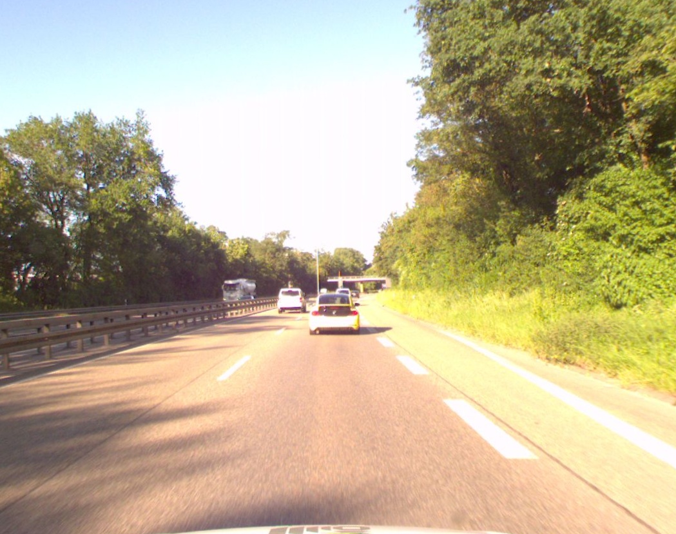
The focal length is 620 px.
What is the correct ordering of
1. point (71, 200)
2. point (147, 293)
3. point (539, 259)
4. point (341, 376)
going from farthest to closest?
point (147, 293), point (71, 200), point (539, 259), point (341, 376)

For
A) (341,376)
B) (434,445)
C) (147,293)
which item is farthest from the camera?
(147,293)

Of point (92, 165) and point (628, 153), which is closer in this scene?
point (628, 153)

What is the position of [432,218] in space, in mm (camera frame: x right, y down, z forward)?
(7157, -3624, 48714)

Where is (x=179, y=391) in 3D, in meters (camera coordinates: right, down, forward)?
(-2.45, 1.89, 9.45)

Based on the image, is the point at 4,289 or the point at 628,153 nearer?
the point at 628,153

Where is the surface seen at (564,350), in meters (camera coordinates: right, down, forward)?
(4.42, 1.63, 12.43)

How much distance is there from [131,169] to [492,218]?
134 ft

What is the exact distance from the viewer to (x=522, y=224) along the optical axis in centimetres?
2979

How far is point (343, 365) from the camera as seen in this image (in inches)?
497

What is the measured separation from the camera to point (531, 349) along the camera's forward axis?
1467 centimetres

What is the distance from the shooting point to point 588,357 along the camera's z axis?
456 inches

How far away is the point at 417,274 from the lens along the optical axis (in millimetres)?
58795

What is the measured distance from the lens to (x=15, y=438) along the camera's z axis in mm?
6383

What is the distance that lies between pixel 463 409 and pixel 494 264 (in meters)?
27.8

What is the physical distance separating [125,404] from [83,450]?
262 centimetres

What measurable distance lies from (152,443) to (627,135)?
1850 cm

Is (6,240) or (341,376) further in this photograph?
(6,240)

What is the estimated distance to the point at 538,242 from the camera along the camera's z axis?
27.7 meters

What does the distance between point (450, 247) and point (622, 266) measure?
22.0 metres

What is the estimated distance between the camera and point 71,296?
177ft

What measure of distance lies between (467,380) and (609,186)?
11.4 metres

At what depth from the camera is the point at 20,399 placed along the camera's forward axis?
8703mm
